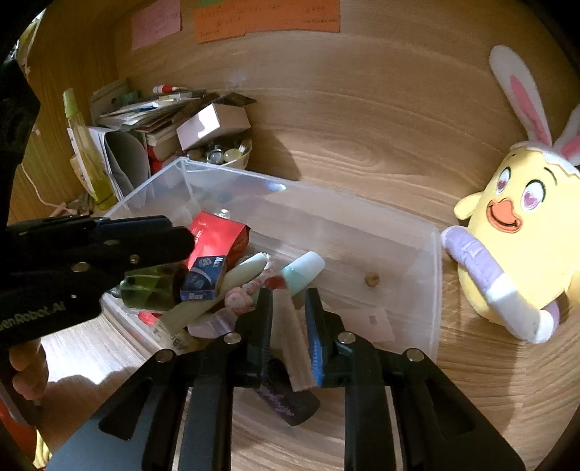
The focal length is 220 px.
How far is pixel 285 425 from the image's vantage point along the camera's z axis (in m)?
0.117

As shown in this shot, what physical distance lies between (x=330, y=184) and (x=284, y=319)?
0.220 m

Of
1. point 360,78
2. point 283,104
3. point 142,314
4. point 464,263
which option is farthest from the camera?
point 283,104

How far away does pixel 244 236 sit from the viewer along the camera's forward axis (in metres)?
0.207

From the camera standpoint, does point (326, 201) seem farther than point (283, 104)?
No

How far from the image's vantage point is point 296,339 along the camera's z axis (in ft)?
0.390

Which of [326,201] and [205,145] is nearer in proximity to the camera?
[326,201]

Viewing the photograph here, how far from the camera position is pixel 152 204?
7.66 inches

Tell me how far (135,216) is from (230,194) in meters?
0.097

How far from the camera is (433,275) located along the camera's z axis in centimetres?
11.7

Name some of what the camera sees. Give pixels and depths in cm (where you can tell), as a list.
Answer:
- clear plastic bin (433, 290)
- black tube (290, 402): 10.6 cm
- flat pale sachet (292, 347): 11.5 cm

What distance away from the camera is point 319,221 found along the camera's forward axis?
0.616 feet

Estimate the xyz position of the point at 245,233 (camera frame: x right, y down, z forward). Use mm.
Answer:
(-38, -7, 209)

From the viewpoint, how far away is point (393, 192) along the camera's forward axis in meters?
0.266

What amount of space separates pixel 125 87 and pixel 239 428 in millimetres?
571

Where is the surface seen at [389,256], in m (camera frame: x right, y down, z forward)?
(0.090, 0.013, 0.180)

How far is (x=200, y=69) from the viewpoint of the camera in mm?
244

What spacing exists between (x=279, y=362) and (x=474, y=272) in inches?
6.08
